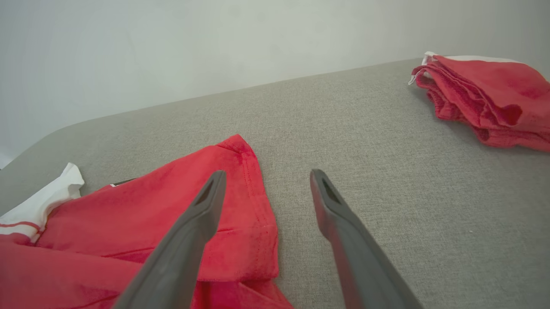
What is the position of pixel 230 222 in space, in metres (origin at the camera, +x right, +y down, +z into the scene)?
(-0.035, 0.041, 0.162)

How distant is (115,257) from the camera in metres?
0.171

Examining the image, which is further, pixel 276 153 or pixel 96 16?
pixel 96 16

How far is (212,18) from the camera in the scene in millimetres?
495

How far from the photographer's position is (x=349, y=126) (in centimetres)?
25.6

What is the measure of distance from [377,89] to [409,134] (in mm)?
114

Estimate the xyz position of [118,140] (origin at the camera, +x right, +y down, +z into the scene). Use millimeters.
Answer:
(-272, -51, 354)

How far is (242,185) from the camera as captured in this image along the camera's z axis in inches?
7.96

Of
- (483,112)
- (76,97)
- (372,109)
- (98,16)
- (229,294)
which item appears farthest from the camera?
(76,97)

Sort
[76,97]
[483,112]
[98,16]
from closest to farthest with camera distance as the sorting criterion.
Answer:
[483,112] → [98,16] → [76,97]

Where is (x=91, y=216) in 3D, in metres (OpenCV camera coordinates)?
(-0.183, 0.046, 0.201)

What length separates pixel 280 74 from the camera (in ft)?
1.877

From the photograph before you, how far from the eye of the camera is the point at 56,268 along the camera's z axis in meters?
0.158

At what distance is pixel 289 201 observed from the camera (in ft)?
0.656

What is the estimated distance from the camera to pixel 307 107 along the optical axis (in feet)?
1.003

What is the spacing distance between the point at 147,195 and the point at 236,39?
47.4 centimetres

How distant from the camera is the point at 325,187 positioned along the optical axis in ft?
0.314

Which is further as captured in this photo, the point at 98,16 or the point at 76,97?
the point at 76,97

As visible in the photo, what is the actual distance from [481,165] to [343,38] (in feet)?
1.485

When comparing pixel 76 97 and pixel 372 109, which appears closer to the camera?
pixel 372 109

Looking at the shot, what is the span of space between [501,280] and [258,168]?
207 mm

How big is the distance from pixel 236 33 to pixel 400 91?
42.0 cm
